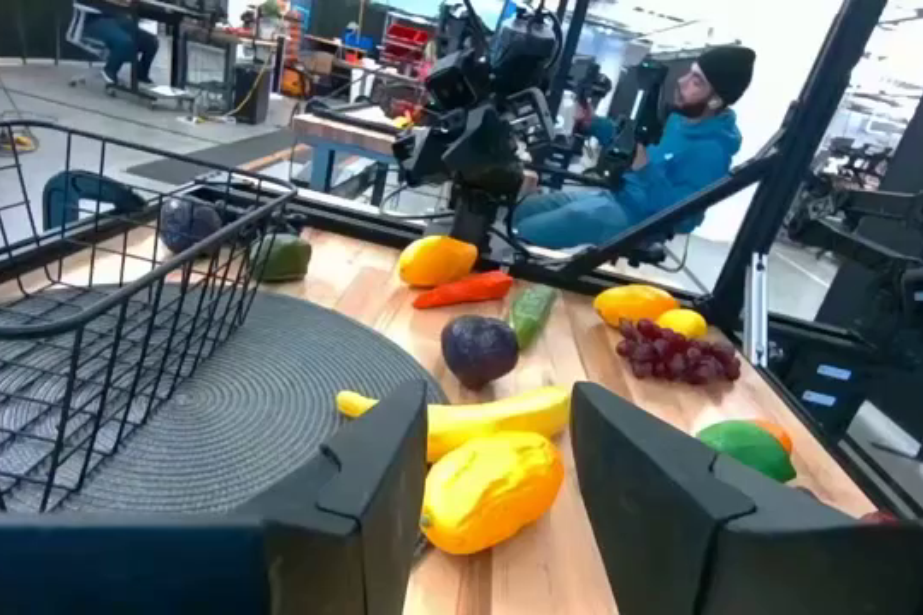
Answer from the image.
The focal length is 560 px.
Straight-line range from the fingertips to the green avocado located at x=737, y=438: 36.5 cm.
The lateral correction needed for the basket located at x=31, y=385 is to the left.
The forward distance from the fingertips along the gripper's axis to the basket is 20.5 cm.
